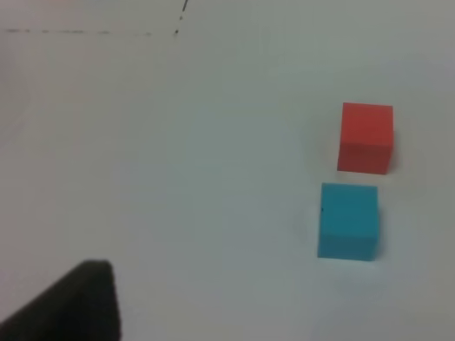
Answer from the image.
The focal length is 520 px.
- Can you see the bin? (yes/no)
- no
